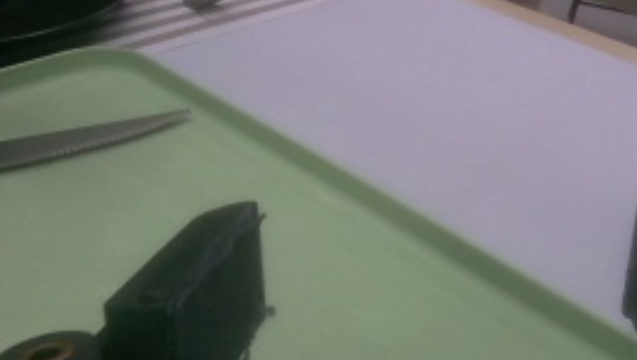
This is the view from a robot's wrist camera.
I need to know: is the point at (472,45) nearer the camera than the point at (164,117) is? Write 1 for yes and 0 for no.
0
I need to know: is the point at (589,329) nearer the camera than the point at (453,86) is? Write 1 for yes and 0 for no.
1
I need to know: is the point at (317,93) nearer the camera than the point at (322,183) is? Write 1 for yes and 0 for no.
0
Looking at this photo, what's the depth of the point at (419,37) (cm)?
42.2
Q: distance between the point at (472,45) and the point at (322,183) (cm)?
22.3
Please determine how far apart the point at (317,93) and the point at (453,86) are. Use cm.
9.6
